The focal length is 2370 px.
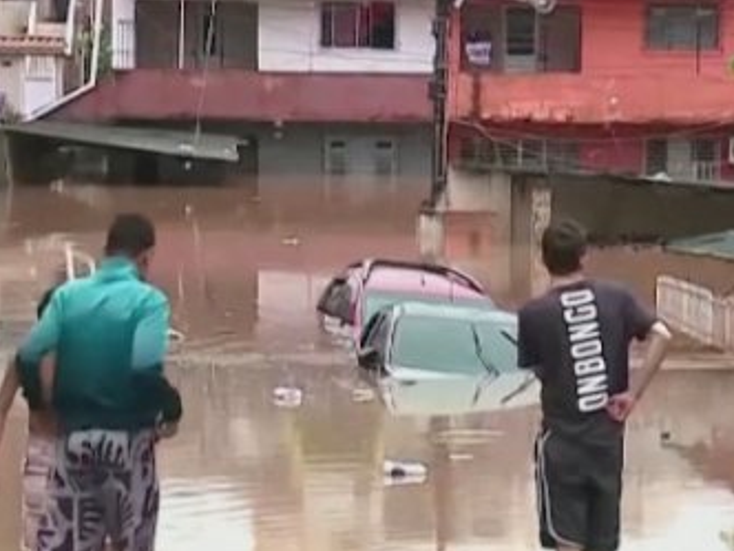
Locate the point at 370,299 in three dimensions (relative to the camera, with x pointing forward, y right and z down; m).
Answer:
(23.90, 0.03, 0.25)

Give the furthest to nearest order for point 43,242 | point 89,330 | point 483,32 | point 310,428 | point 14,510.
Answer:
point 483,32, point 43,242, point 310,428, point 14,510, point 89,330

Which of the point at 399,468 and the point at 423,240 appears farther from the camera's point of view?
the point at 423,240

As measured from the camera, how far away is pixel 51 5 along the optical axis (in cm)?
5848

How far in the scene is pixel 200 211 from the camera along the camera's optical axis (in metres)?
40.5

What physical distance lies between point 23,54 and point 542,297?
46.8 m

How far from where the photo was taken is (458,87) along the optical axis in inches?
1819

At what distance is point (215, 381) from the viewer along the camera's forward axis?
21651 millimetres

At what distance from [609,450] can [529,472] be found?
326 inches

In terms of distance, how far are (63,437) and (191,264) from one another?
25004 millimetres

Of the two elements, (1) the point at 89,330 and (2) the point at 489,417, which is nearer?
(1) the point at 89,330

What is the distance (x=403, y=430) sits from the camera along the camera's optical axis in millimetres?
18525

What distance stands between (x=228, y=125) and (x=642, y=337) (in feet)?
130

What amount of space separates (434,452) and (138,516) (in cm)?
977

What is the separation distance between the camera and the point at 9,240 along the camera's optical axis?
35.4 meters

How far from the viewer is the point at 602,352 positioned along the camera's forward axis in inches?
326

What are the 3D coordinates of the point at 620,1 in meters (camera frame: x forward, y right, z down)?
(45.84, 4.91, -5.32)

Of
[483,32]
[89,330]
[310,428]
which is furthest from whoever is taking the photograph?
[483,32]

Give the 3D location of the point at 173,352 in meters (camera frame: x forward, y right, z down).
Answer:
(23.82, -1.94, 0.78)

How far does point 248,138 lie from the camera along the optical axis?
158 feet

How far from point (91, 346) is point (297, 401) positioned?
12751 mm

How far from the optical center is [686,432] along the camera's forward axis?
19.1 meters

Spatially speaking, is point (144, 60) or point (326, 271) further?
point (144, 60)
